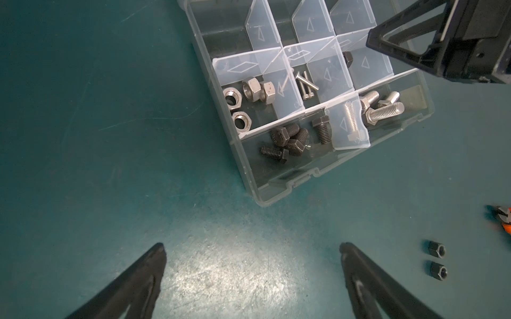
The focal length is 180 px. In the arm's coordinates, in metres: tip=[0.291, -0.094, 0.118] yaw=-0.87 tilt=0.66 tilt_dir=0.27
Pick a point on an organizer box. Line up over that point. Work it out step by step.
Organizer box: pixel (287, 187)
Going straight down, the gripper lands at: (220, 217)
Error right in the image ≈ 0.058 m
Error up in the image ≈ 0.031 m
Image right, in the arm's axes = (cos(yaw), sin(yaw)) = (cos(-0.87), sin(-0.87)) = (0.645, -0.764)
Image up, in the arm's axes = (-sin(yaw), cos(yaw)) = (0.764, 0.645)
Move = error right × image right + error up × image up = 0.058 × (0.645, -0.764) + 0.031 × (0.764, 0.645) = (0.061, -0.024) m
Target = tip + move = (0.291, -0.094) + (0.061, -0.024) = (0.352, -0.118) m
Distance to move = √(0.061² + (-0.024)²) = 0.066 m
Lined up before moving (within 0.02 m)? 0.066 ≥ 0.02, so no
